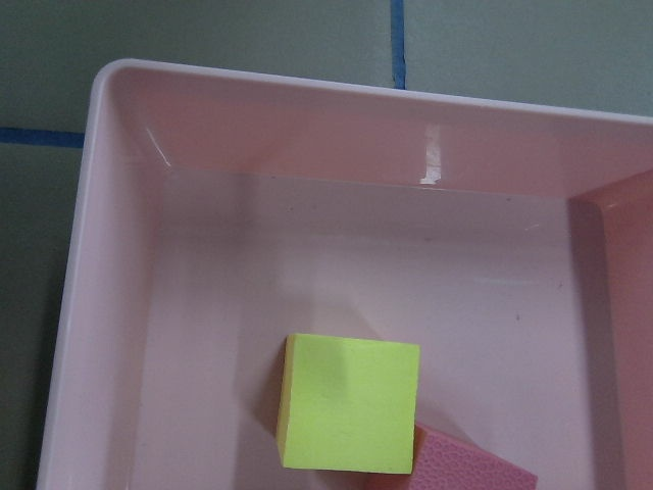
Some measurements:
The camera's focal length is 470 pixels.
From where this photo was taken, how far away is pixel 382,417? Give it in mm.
~231mm
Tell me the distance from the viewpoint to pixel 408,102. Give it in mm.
~225mm
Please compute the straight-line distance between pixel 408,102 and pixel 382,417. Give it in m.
~0.151m
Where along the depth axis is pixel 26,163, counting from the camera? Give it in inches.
~11.4in
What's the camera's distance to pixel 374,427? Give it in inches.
~9.0in
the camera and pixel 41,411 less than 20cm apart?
no
